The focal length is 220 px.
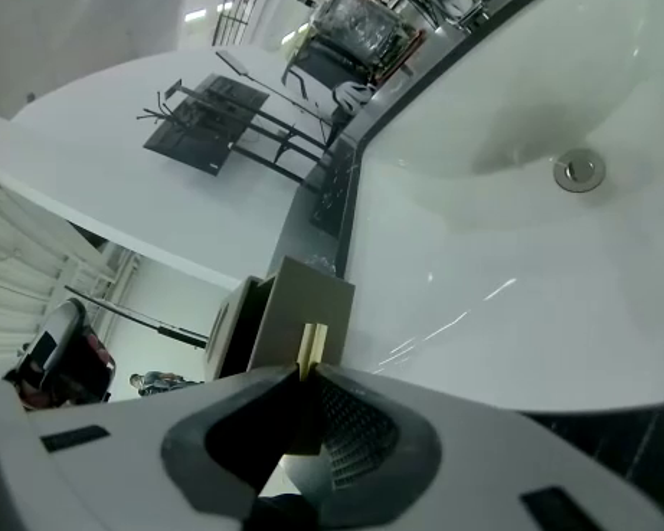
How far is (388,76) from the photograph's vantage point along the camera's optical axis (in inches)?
75.71

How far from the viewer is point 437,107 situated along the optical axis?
189 mm

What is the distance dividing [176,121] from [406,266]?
73.68 inches

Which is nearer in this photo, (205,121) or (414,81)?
(414,81)

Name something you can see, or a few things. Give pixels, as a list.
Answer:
- drain (581, 173)

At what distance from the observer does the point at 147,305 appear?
2793 mm

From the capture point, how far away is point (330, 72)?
2.062m

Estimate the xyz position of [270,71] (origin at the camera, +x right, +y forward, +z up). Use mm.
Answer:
(-809, 2336, 2725)

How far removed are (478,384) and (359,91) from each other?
9.143ft

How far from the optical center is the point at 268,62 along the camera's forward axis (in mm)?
2444

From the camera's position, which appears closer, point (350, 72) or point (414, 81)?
point (414, 81)

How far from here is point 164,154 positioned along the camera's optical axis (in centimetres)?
127.5

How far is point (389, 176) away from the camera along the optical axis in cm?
22.4

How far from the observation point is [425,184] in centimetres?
17.9

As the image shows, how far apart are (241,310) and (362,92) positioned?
2.734 m

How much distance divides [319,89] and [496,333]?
3090 millimetres

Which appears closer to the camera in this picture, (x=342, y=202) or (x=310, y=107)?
(x=342, y=202)

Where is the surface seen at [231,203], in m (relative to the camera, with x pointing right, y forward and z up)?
(-0.872, 1.729, 0.540)
